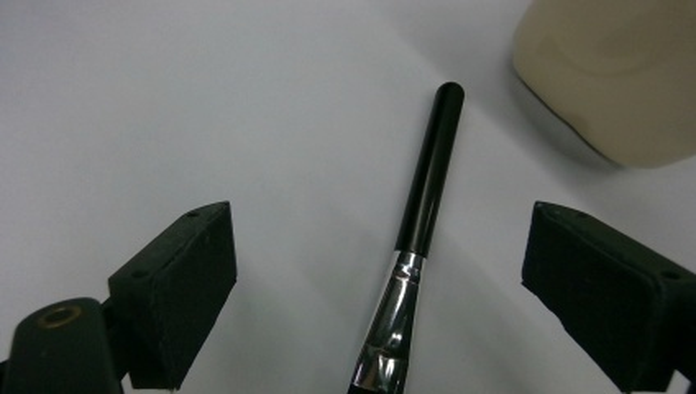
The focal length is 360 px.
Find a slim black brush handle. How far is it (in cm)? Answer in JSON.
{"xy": [414, 238], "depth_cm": 12.6}
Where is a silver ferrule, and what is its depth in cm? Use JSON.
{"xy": [383, 360], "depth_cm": 11.3}
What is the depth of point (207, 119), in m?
0.15
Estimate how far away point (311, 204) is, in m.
0.14
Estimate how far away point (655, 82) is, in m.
0.11
